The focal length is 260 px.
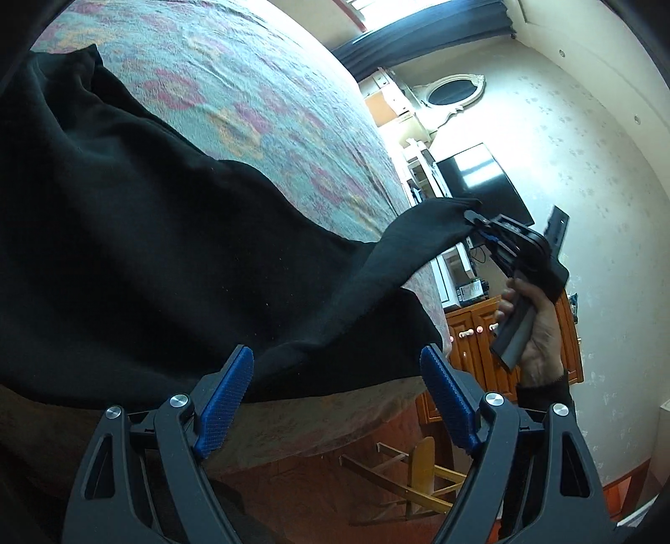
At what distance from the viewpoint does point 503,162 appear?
1666mm

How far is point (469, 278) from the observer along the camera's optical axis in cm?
156.4

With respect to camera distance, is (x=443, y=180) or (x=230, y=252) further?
(x=443, y=180)

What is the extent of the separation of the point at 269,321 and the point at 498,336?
211 millimetres

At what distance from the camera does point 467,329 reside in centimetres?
130.3

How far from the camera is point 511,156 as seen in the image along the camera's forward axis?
1621mm

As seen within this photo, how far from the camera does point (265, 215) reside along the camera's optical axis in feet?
0.711

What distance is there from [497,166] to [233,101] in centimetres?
202.1

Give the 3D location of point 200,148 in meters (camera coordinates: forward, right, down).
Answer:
(0.187, -0.124, -0.120)

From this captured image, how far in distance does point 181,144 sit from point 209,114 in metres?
0.088

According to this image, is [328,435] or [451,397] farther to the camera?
[328,435]

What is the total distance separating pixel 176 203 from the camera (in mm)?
149

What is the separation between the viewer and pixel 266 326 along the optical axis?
18.7 centimetres

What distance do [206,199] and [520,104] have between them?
294.6 centimetres

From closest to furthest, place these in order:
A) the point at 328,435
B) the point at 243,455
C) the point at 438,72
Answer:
the point at 243,455
the point at 328,435
the point at 438,72

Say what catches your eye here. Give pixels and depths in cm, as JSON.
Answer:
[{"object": "black pants", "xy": [147, 260], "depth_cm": 12.0}]

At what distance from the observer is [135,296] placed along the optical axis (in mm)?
110

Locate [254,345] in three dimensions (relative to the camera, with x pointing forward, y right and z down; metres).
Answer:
(0.171, -0.058, 0.047)
